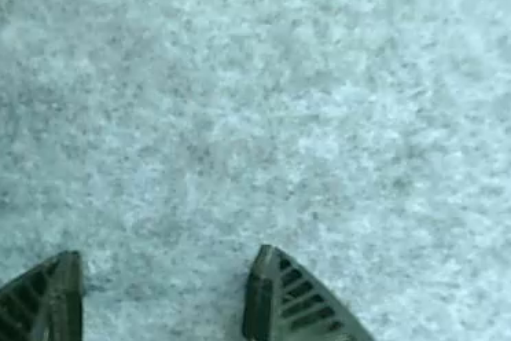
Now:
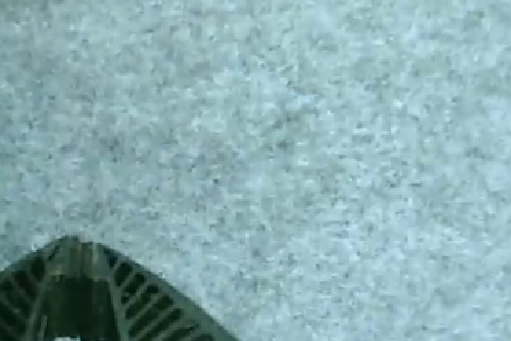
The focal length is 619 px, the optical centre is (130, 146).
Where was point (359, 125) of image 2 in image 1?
[491, 174]
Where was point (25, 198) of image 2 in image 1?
[90, 204]
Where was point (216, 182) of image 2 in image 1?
[315, 216]
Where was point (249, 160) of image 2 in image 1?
[357, 196]
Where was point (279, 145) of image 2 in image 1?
[394, 183]
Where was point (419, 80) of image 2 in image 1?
out of view
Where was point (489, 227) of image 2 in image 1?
out of view
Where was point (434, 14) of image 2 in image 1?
out of view
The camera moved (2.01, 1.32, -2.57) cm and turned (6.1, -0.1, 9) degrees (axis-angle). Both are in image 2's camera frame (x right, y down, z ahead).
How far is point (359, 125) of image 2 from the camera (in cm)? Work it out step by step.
In image 1: (491, 174)
Lens distortion: small
Without the rotation = (491, 174) rotated by (-6.1, 0.1, -9) degrees = (500, 183)
Disparity in x = 500 − 359 = 141 px
Pixels from centre = 500 − 130 = 370 px
Depth = (focal length × move right − pixels from centre × move ahead) / disparity = (619 × 2.01 − 370 × (-2.57)) / 141 = (1244.19 − (-950.9)) / 141 = 2195.09 / 141 = 15.6 cm
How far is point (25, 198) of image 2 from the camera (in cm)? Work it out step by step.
In image 1: (90, 204)
Lens distortion: small
Without the rotation = (90, 204) rotated by (-6.1, 0.1, -9) degrees = (105, 277)
Disparity in x = 105 − 25 = 80 px
Pixels from centre = 105 − 130 = -25 px
Depth = (focal length × move right − pixels from centre × move ahead) / disparity = (619 × 2.01 − (-25) × (-2.57)) / 80 = (1244.19 − 64.25) / 80 = 1179.94 / 80 = 14.7 cm
